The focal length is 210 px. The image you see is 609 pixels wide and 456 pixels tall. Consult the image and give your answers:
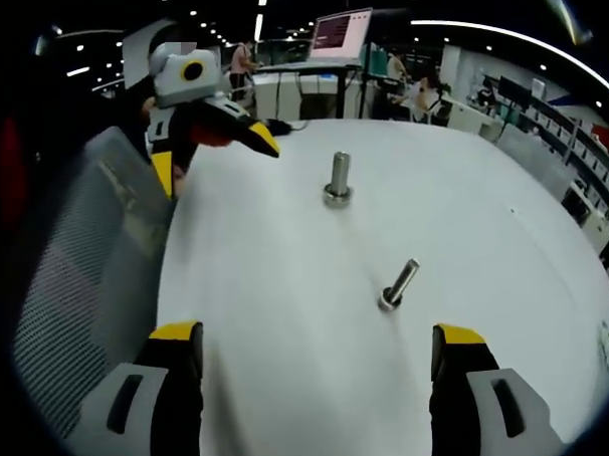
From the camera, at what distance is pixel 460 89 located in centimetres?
251.9

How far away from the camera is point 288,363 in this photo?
137 millimetres

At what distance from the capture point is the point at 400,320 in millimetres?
158

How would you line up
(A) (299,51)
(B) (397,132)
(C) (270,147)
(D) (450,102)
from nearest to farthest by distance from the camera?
(C) (270,147)
(B) (397,132)
(D) (450,102)
(A) (299,51)

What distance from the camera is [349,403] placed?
4.40 inches

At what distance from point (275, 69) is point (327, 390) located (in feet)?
2.569

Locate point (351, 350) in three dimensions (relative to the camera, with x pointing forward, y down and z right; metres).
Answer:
(0.143, 0.094, 0.036)

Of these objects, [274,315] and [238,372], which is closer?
[238,372]

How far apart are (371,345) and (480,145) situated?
2.915 ft

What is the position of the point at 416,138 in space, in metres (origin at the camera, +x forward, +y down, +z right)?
(0.496, -0.252, 0.308)

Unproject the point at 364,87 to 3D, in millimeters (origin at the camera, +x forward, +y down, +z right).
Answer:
(1522, -1229, 513)

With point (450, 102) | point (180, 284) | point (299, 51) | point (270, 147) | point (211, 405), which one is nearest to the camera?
point (211, 405)

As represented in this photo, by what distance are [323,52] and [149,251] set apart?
88.2 cm

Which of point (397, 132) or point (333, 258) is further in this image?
point (397, 132)

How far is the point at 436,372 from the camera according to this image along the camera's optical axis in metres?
0.065

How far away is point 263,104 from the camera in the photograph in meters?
1.882

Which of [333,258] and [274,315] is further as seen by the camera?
[333,258]

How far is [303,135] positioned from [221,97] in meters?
0.265

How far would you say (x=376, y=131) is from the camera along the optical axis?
1.656ft

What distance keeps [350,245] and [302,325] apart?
3.92 inches

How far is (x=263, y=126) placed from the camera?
0.741 ft

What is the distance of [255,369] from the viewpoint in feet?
0.434

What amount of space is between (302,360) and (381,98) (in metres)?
2.548
